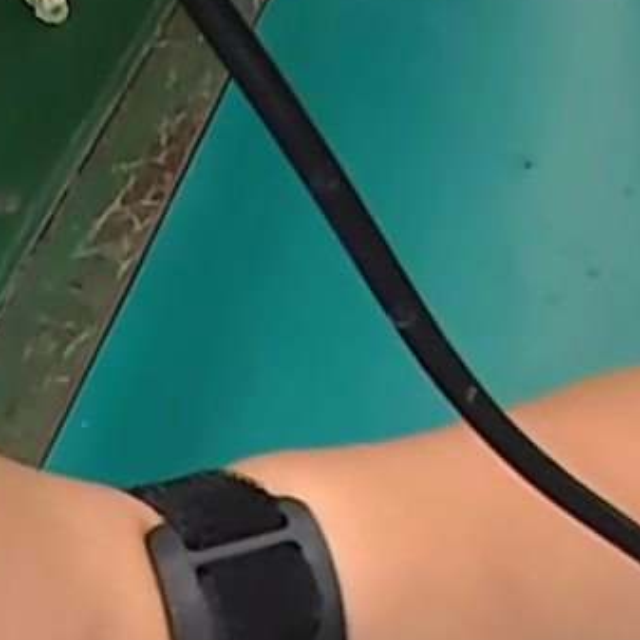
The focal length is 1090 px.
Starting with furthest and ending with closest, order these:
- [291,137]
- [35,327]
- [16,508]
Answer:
[35,327] → [16,508] → [291,137]

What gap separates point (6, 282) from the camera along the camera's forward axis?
0.474 m

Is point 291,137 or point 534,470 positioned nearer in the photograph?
point 291,137

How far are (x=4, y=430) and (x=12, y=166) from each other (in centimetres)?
24.6

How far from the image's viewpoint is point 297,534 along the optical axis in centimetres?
21.4

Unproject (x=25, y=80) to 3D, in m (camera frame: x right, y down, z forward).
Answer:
(-0.166, -0.135, 0.618)

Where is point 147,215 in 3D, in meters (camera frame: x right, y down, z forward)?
(-0.077, -0.047, 0.489)

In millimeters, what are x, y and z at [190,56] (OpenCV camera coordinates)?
(-67, -137, 561)

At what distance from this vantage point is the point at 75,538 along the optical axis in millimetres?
190

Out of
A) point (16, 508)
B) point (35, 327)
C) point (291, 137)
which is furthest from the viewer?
point (35, 327)

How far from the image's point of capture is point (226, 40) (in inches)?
5.78

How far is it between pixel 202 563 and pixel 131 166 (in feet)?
1.101

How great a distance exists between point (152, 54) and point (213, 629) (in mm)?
425

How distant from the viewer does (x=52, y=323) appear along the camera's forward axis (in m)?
0.457

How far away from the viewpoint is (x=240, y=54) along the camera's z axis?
0.484 feet

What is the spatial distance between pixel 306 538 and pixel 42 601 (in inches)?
2.20

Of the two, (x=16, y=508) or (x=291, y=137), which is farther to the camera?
(x=16, y=508)

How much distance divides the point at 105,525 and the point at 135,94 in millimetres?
382

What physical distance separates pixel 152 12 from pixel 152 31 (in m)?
0.013

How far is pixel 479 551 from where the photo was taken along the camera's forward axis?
0.776ft

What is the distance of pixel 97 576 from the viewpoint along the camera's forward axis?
0.621ft

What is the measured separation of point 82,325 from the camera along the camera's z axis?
454 mm
